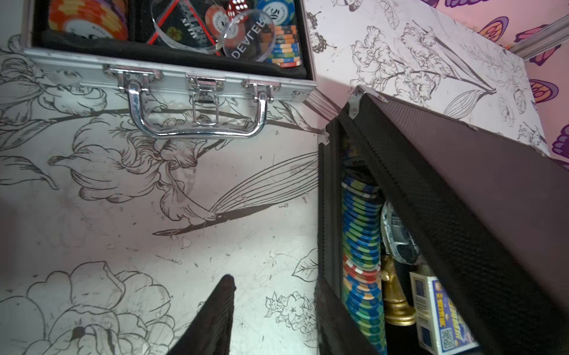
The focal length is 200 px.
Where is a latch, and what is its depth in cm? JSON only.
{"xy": [206, 86], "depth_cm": 15.6}
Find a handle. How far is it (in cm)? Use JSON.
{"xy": [206, 132], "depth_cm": 16.8}
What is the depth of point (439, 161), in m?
0.12
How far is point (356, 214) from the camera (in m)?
0.17
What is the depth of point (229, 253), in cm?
16.2
